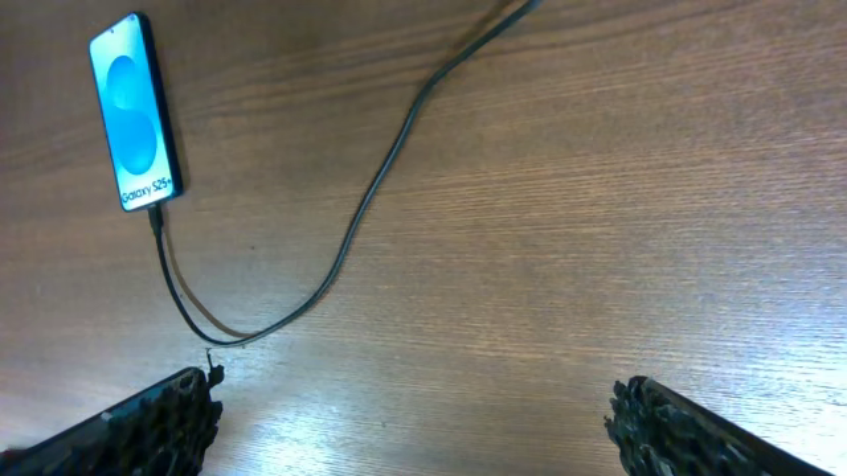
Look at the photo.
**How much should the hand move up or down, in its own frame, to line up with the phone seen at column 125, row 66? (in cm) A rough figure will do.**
5 centimetres up

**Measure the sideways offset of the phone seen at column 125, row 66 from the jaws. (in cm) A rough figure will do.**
26 centimetres left

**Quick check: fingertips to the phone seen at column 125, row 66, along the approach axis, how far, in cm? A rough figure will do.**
about 32 centimetres

